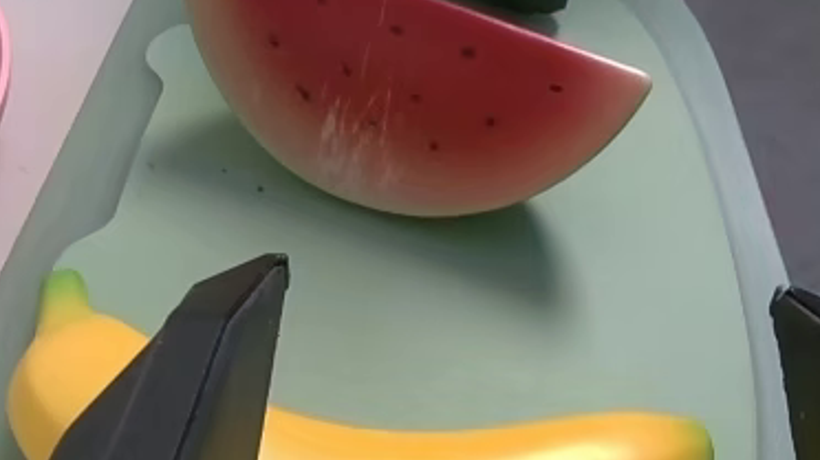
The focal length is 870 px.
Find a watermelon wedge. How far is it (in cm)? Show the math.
Position in the image: (411, 104)
Opposite edges: (191, 21), (579, 167)
Apparent size = sqrt((579 - 191)**2 + (167 - 21)**2) = 415 px
Physical size ~ 11.6 cm
Depth = focal length * physical size / apparent size = 870 * 11.6 / 415 = 24.3 cm
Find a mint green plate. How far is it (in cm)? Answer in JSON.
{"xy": [598, 296], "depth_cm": 25.8}
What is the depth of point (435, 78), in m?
0.232
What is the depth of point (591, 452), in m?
0.188
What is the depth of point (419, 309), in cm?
24.6
